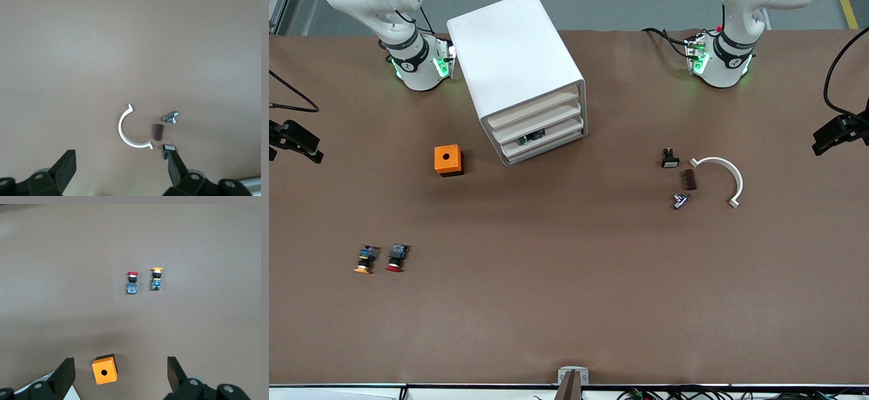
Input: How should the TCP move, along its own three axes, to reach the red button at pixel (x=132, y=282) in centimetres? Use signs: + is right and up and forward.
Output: 1.8, 8.4, 42.3
